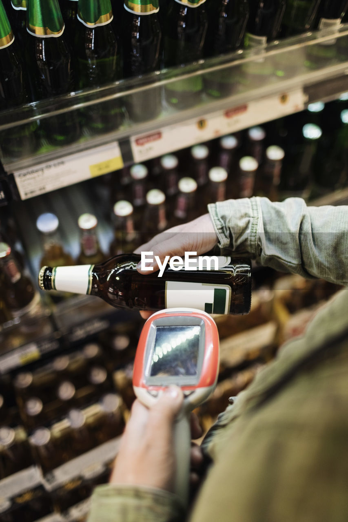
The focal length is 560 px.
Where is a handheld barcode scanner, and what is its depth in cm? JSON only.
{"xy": [181, 367], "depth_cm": 51.8}
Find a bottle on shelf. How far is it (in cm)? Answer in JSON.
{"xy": [154, 286], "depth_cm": 60.3}
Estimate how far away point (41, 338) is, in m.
0.770
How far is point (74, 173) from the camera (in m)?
0.651
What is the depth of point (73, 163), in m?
0.646
